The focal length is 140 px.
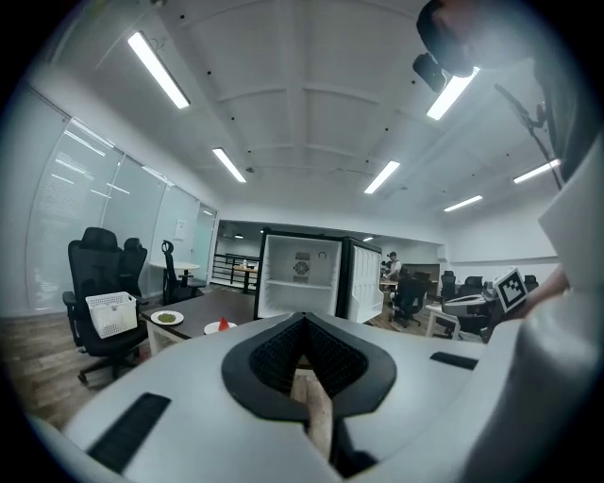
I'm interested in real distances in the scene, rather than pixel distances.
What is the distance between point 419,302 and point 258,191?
5.111 m

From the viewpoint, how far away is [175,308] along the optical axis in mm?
611

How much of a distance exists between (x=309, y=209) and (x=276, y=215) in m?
1.025

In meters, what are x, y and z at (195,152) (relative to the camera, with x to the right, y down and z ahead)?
(-2.701, -2.362, 2.760)

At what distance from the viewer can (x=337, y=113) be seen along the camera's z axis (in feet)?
6.756

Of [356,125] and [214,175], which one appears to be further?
[214,175]

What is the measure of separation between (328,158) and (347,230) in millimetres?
2157

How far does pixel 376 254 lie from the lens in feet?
2.819

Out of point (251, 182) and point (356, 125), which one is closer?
point (356, 125)

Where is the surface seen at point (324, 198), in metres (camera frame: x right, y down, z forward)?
(0.685, -1.430, 4.258)

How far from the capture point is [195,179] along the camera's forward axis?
305.3 centimetres

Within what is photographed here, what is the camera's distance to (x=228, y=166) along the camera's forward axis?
8.553 ft

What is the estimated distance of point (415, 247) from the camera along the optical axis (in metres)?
4.629

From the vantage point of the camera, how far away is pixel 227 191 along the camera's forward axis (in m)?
4.353

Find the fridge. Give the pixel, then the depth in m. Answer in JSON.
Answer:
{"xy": [302, 277], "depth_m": 0.892}

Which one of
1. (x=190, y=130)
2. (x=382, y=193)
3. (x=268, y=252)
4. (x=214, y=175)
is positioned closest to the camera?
(x=268, y=252)

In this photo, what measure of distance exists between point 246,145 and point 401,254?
610.4 centimetres

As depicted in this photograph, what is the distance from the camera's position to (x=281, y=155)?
342.5cm
